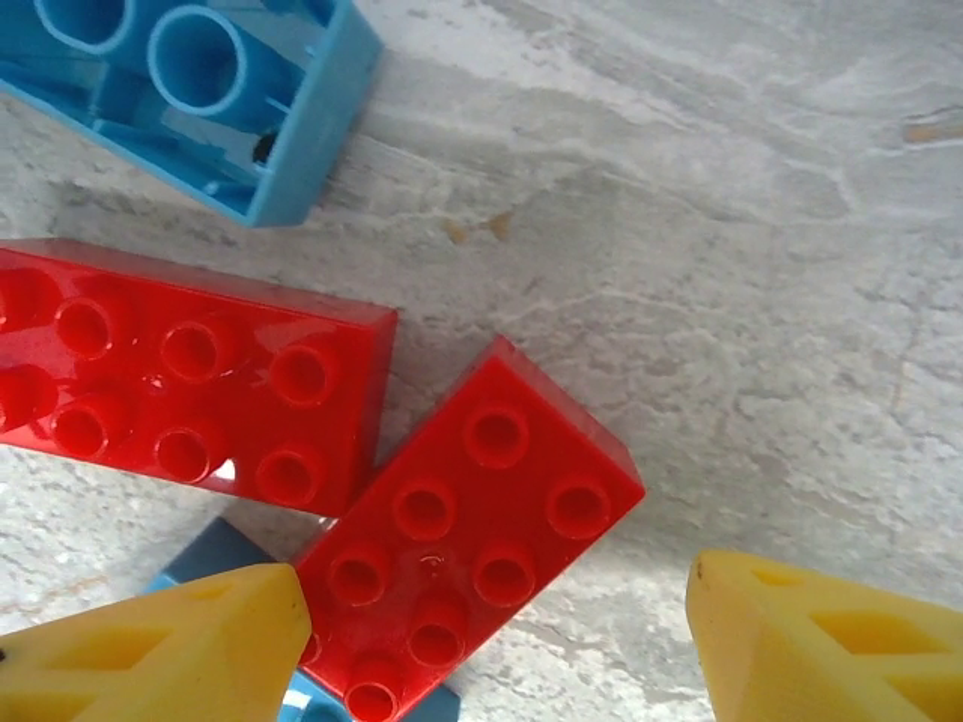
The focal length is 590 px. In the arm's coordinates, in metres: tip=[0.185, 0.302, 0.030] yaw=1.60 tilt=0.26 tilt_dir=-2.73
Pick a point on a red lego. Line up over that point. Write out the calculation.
Red lego: at (509, 480)
Where the gripper would land: (490, 583)
Gap right in the image ≈ 0.003 m
Gap up in the image ≈ 0.019 m
Image right, in the arm's axes = (cos(yaw), sin(yaw)) = (cos(1.60), sin(1.60)) = (-0.029, 1.000)
Image up, in the arm's axes = (-sin(yaw), cos(yaw)) = (-1.000, -0.029)
Move = gap right · image right + gap up · image up = 0.003 · (-0.029, 1.000) + 0.019 · (-1.000, -0.029) = (-0.019, 0.002) m
Target = tip + move = (0.185, 0.302) + (-0.019, 0.002) = (0.166, 0.304) m
Distance to move = √((-0.019)² + 0.002²) = 0.019 m
Lined up already (within 0.02 m)? 0.019 < 0.02, so yes
